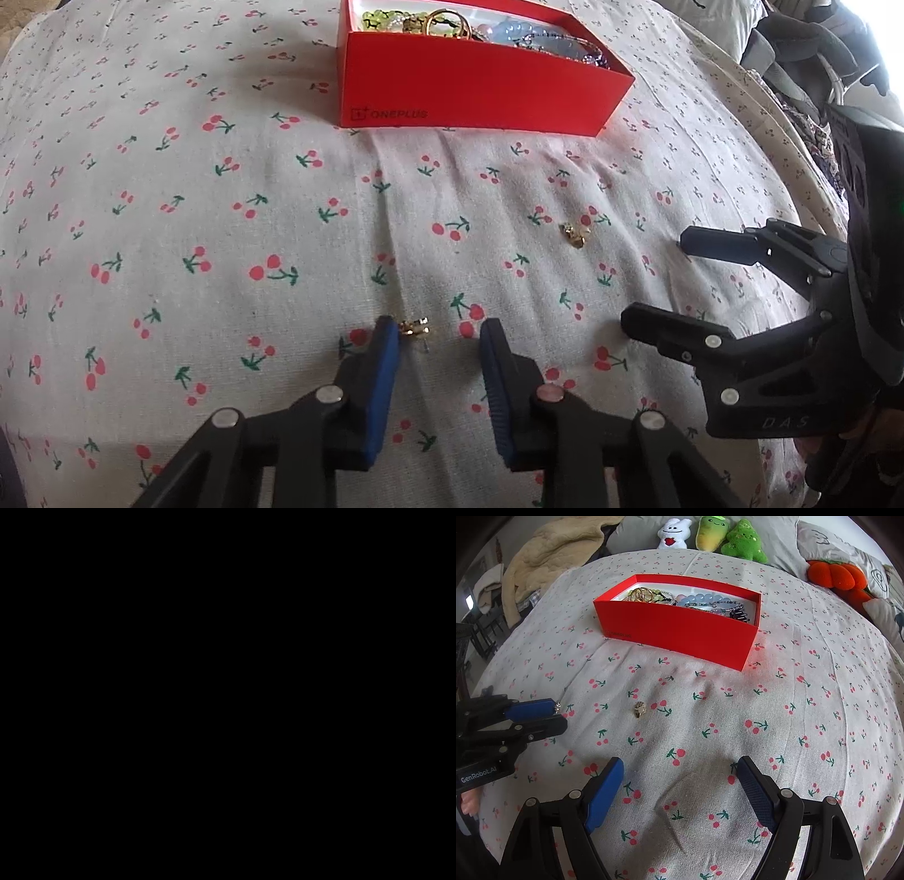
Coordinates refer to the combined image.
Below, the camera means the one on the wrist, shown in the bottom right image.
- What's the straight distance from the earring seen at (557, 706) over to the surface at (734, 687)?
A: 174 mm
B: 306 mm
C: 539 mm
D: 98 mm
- A
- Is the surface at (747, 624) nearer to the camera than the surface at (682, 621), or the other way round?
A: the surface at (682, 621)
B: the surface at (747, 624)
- B
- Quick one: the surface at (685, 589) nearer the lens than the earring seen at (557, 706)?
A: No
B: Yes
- A
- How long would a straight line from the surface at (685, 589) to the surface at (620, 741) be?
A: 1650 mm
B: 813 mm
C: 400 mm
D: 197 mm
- D
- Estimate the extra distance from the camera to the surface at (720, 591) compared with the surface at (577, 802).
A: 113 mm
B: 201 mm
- A
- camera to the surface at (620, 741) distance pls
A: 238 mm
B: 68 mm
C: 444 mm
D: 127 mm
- D
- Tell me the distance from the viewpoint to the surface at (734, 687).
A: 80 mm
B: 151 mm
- B
